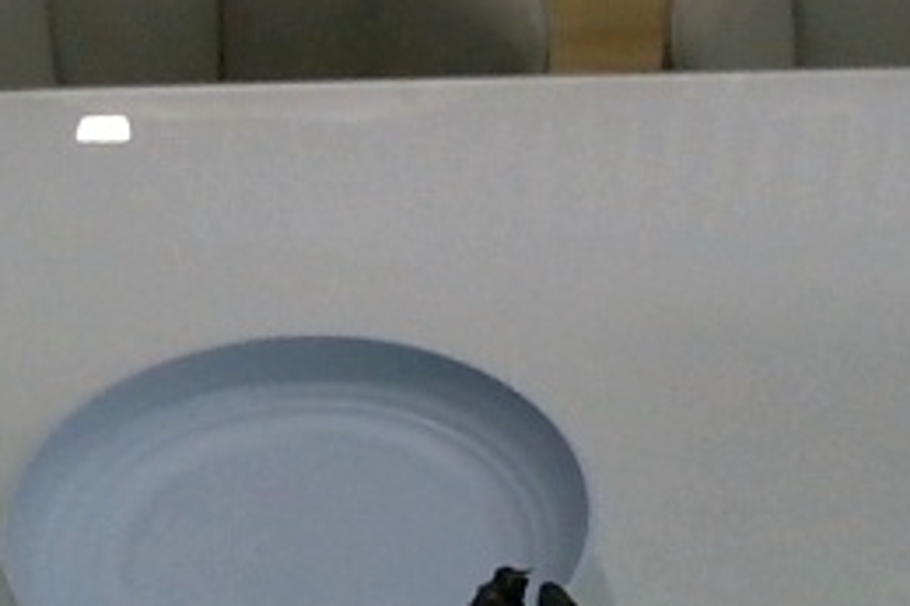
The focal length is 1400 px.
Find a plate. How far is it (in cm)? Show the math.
Position in the image: (253, 537)
Opposite edges: (1, 532), (586, 532)
Apparent size = 586 - 1 = 585 px
Real size ≈ 19.3 cm
Distance from the camera = focal length * real size / apparent size = 1400 * 19.3 / 585 = 46.2 cm
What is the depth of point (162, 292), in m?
0.644
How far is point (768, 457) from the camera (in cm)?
52.4
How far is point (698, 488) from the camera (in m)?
0.508
